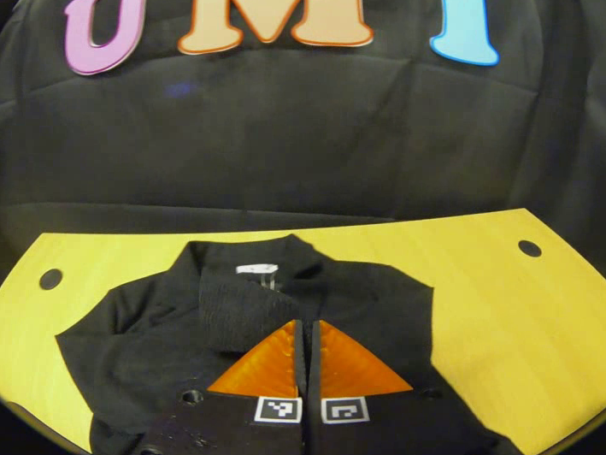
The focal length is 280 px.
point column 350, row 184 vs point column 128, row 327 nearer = point column 128, row 327
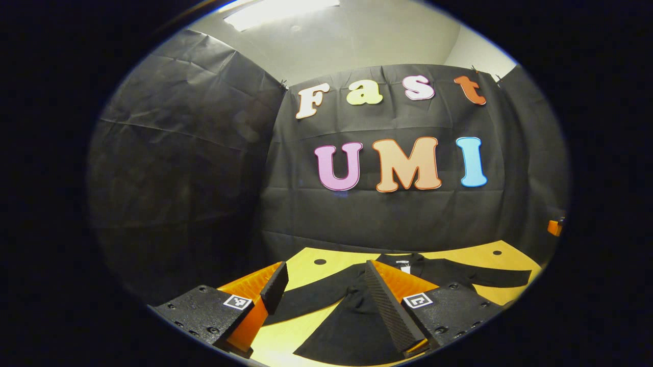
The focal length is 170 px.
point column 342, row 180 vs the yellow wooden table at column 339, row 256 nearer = yellow wooden table at column 339, row 256
